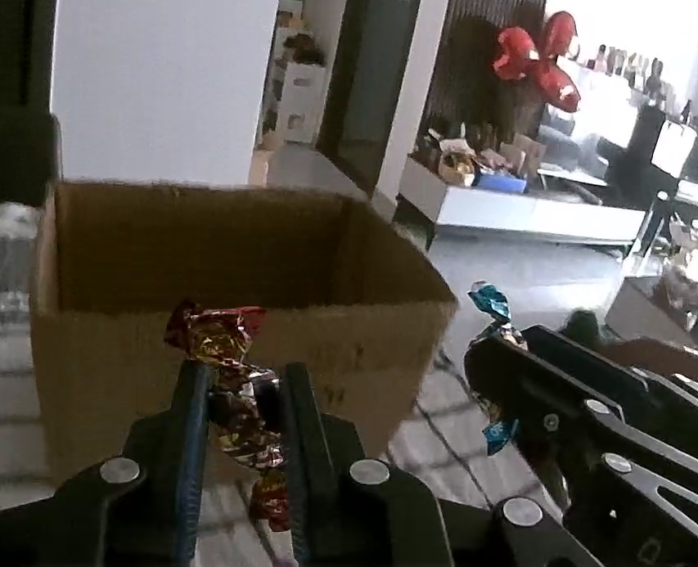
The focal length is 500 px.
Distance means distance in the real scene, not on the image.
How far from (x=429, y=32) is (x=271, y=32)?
1.42m

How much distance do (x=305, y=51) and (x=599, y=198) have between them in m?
2.34

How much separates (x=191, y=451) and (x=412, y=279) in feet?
0.87

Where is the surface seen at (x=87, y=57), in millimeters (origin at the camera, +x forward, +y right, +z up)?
(1070, -653, 584)

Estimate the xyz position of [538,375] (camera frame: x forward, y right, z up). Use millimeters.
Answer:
(140, 56, -27)

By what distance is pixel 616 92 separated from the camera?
9.520ft

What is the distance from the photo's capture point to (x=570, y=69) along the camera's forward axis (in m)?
2.63

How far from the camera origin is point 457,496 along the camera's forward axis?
0.35 metres

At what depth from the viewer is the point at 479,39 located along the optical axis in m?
2.35

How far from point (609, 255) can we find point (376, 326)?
11.892 feet

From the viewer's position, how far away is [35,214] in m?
0.52

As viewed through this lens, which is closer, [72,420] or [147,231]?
[72,420]

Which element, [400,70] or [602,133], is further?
[602,133]

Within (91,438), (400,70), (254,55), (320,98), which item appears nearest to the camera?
(91,438)

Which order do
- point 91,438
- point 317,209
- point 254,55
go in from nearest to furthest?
1. point 91,438
2. point 317,209
3. point 254,55

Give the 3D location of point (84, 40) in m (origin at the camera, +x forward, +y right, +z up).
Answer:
(1.042, -0.650, 0.623)

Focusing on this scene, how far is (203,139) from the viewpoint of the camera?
1.34 meters

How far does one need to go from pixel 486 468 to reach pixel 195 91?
1.22m

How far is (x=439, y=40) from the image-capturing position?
2293 millimetres

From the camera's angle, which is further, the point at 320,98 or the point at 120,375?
the point at 320,98

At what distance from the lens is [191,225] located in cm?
34.2

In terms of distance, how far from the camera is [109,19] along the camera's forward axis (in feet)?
3.42

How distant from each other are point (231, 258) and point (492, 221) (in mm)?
2308
